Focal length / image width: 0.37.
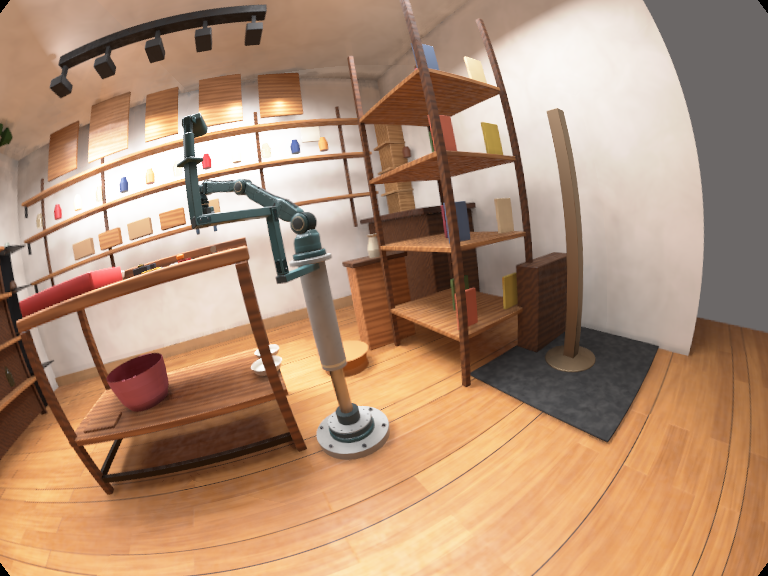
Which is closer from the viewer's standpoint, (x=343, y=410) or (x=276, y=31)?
(x=343, y=410)

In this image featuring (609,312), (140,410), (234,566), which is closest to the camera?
(234,566)

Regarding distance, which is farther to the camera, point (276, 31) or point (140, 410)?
point (276, 31)

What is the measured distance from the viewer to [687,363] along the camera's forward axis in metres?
1.021

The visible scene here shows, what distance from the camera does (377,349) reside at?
2312 millimetres

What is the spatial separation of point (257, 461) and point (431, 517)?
35.23 inches

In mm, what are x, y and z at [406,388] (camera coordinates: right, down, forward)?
(140, 624, 1688)

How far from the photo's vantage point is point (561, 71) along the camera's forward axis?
4.526 ft

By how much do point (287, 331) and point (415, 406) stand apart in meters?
2.052

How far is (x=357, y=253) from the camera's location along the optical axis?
3.729m

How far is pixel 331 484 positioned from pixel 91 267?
3.627m

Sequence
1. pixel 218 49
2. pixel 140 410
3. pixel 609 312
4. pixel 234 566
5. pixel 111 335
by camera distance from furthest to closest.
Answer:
pixel 111 335, pixel 218 49, pixel 609 312, pixel 140 410, pixel 234 566

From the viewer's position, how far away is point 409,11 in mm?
1065

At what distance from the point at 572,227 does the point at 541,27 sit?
170.7 centimetres

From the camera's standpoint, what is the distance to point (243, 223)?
3.004 m

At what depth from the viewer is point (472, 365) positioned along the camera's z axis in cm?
180.3

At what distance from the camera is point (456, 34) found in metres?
2.013

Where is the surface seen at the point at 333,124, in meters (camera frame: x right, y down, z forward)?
(-0.604, -1.955, 2.982)

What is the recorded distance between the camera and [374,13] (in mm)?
1880

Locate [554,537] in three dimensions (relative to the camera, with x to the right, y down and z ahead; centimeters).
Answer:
(56.2, 82.3, 55.6)

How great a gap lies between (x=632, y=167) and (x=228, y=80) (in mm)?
3856

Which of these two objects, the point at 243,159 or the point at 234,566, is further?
the point at 243,159

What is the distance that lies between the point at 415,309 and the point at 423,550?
1.634 metres
